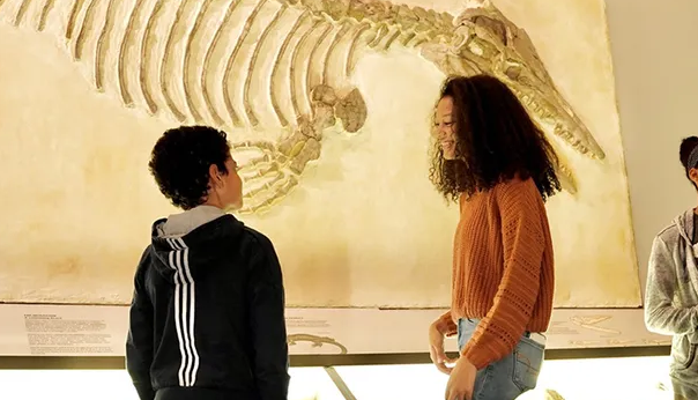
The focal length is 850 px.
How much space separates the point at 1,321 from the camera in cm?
348

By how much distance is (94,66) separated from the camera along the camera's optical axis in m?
3.97

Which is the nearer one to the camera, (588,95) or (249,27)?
(249,27)

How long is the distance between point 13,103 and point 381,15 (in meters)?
1.94

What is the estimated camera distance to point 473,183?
104 inches

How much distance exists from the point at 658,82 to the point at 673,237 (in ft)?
6.21

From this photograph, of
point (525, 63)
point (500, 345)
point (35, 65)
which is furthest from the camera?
point (525, 63)

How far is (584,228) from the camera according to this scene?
15.9 ft

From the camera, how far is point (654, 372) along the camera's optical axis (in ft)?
14.4

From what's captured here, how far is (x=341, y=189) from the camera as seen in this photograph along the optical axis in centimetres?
431

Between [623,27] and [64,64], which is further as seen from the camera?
[623,27]

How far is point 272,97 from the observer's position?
4257 millimetres

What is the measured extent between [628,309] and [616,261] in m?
0.27

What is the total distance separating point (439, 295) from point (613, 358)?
3.14ft

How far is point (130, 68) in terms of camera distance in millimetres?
4033

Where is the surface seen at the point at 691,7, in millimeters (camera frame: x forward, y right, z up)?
(5048, 2034, 1144)

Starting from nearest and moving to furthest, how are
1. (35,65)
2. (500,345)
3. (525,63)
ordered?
(500,345) → (35,65) → (525,63)

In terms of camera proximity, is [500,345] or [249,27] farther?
[249,27]

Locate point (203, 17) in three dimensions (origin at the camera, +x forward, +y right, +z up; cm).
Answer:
(423, -73, 92)

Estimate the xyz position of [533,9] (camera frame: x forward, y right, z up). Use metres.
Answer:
(5.04, 1.10, 1.13)

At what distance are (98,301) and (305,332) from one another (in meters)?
0.94

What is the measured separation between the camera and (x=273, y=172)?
4167 mm

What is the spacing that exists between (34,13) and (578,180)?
10.0 ft
